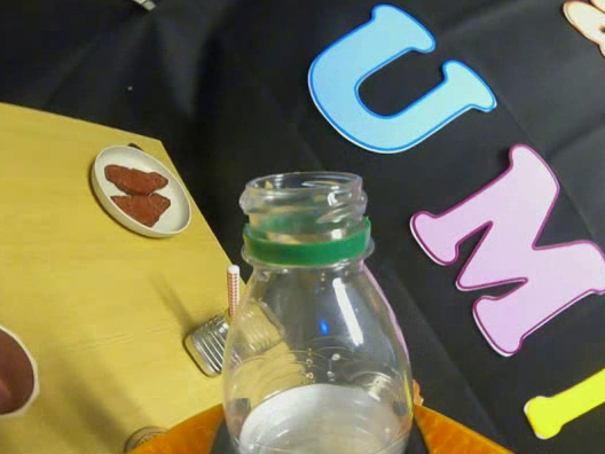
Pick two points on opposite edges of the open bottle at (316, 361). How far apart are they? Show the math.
Actual size ≈ 5.2 cm
Edges: (222, 361), (408, 361)
Size in pixels = 408 - 222 = 186 px
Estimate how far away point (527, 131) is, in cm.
59.3
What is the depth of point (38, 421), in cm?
24.5
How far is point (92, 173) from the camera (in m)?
0.520
